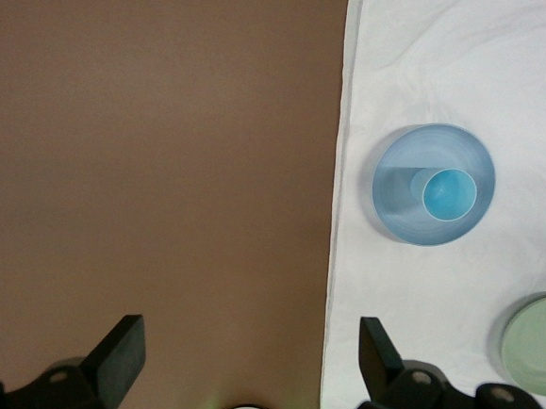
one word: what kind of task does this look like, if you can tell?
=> Unclear
What distance separates the blue plate at (395,195) from the camera? A rough figure will do. Use a full sentence.
=> In camera coordinates, the blue plate at (395,195) has a depth of 59 cm.
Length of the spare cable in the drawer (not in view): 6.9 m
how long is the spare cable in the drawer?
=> 6.9 m
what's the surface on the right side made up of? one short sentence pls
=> It's covered with a white, slightly wrinkled cloth.
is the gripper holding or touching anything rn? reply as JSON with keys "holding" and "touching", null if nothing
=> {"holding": null, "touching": null}
